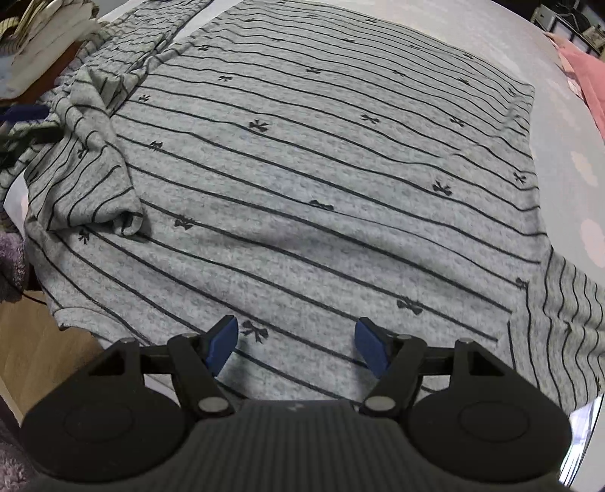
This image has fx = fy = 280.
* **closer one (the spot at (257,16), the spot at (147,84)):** spot at (147,84)
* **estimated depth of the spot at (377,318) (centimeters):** 18.0
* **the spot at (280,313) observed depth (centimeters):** 18.1
